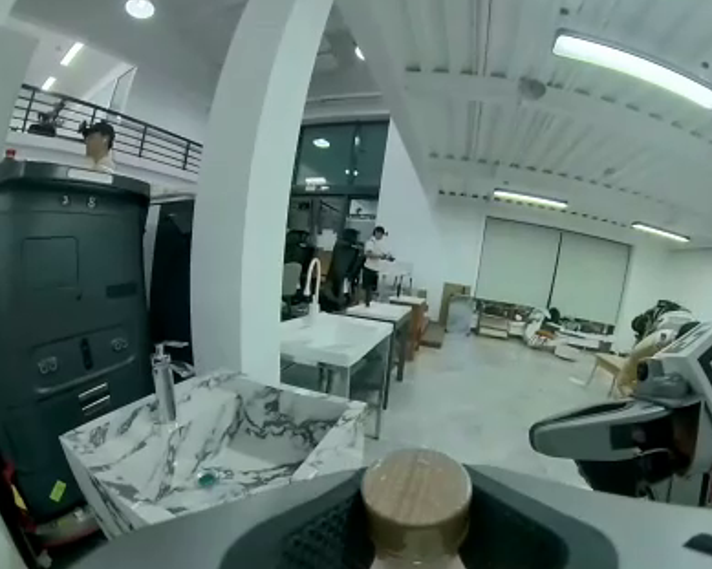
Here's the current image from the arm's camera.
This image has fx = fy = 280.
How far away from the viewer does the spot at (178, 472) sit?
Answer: 49.1 cm
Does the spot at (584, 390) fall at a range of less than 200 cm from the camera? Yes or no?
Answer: no
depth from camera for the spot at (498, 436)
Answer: 170.5 cm
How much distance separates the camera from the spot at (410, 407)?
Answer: 215.1 cm
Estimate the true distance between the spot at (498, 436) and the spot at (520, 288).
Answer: 396.3 cm
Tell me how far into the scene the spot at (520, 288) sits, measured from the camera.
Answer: 484.7 cm
